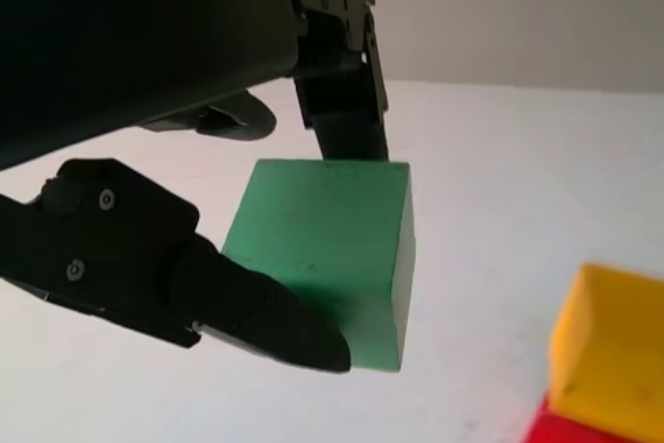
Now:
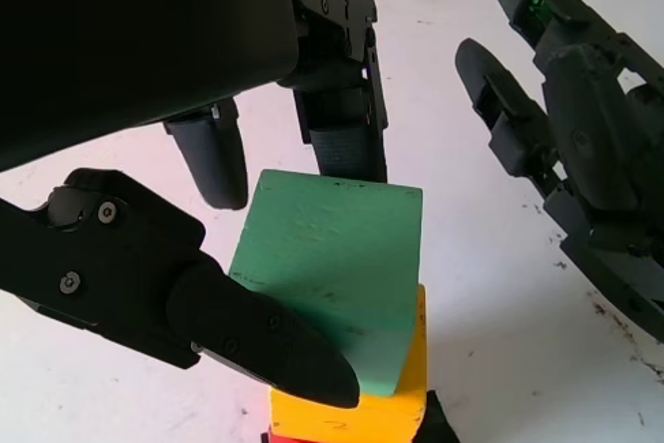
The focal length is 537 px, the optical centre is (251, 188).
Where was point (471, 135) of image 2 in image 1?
[654, 249]
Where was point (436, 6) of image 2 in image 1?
[603, 147]
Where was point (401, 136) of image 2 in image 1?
[585, 236]
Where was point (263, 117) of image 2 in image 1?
[451, 195]
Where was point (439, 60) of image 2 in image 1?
[613, 187]
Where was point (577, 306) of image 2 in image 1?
out of view
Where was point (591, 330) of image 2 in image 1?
out of view
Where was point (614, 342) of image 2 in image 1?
out of view
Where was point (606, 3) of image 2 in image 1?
out of view
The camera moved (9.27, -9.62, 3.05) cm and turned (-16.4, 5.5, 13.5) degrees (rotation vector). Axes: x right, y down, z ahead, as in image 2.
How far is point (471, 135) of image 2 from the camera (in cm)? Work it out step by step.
Same point in image 1: (654, 249)
Lens distortion: small
With the camera's turn undone = (654, 249) rotated by (16.4, -5.5, -13.5) degrees = (575, 9)
Parallax in y = 9 - 135 = -126 px
Pixels from centre = 9 - 188 = -179 px
Depth = (focal length · move down - pixels from centre · move ahead) / parallax = (537 · (-9.62) - (-179) · 3.05) / (-126) = (-5165.94 - (-545.95)) / (-126) = -4619.99 / (-126) = 36.7 cm
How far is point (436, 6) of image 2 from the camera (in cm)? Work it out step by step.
Same point in image 1: (603, 147)
Lens distortion: small
With the camera's turn undone = (603, 147) rotated by (16.4, -5.5, -13.5) degrees = (522, -88)
Parallax in y = -88 - 6 = -94 px
Pixels from centre = -88 - 188 = -276 px
Depth = (focal length · move down - pixels from centre · move ahead) / parallax = (537 · (-9.62) - (-276) · 3.05) / (-94) = (-5165.94 - (-841.8)) / (-94) = -4324.14 / (-94) = 46.0 cm
